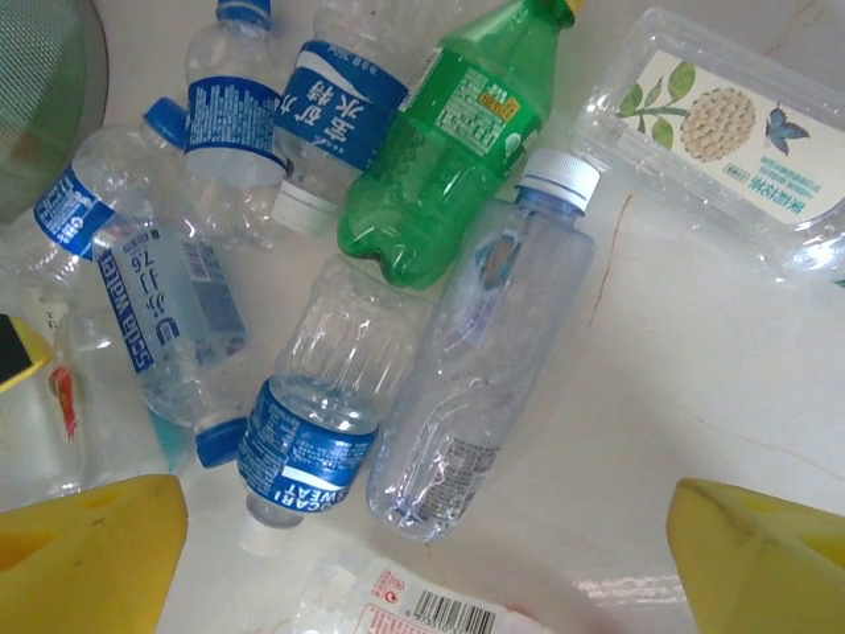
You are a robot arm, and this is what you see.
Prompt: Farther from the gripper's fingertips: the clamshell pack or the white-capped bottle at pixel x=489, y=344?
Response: the clamshell pack

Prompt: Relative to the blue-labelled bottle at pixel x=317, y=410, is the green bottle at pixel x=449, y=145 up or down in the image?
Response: up

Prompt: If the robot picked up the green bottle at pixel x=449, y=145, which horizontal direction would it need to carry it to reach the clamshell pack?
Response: right

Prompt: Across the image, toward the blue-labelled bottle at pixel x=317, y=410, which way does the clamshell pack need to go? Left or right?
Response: left

